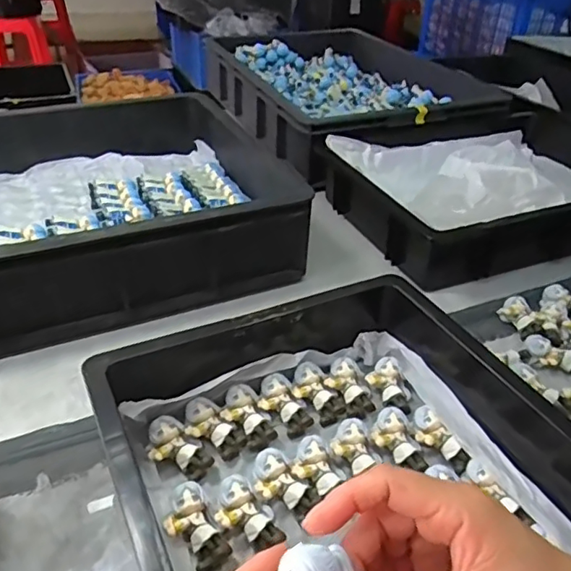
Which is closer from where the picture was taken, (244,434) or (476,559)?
(476,559)

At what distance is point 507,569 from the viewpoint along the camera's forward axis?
233 millimetres

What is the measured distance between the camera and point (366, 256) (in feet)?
2.334

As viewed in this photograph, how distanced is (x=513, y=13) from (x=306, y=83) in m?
1.136

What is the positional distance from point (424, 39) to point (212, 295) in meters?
1.960

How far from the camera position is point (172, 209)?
2.296 feet

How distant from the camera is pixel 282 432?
47.9 centimetres

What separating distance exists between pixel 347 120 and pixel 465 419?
20.27 inches

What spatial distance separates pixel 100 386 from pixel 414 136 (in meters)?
0.640

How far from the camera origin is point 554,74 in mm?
1017

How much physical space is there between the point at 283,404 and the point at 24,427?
0.755 feet

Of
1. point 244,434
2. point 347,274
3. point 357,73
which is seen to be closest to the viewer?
point 244,434

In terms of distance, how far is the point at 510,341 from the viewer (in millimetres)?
586

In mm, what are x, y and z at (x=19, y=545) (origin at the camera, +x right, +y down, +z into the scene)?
(-192, 188, 395)

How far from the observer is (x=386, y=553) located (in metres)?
0.271

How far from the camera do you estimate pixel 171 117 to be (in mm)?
872

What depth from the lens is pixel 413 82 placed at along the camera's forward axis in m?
1.046

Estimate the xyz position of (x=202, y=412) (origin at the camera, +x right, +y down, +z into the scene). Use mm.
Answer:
(-72, 109, 470)

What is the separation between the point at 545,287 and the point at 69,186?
633 mm

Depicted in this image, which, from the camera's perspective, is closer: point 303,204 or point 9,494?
point 9,494

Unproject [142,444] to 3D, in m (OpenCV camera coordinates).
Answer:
(-0.116, 0.129, 0.443)

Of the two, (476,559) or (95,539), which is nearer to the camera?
(476,559)

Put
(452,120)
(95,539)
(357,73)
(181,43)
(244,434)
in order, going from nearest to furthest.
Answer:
(95,539) < (244,434) < (452,120) < (357,73) < (181,43)
